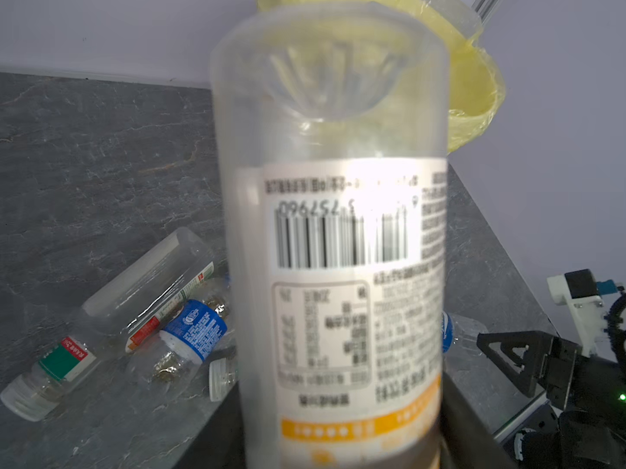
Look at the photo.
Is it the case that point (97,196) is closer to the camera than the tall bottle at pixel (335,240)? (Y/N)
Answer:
N
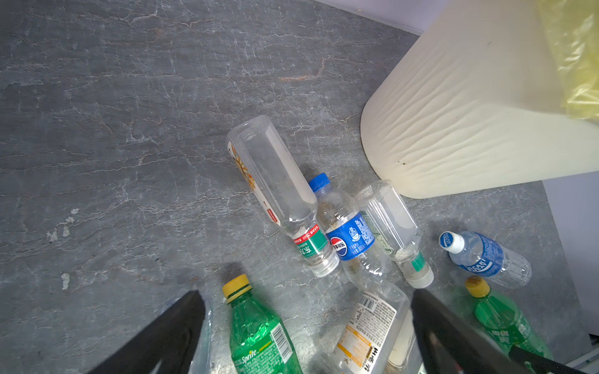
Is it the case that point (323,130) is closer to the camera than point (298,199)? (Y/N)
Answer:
N
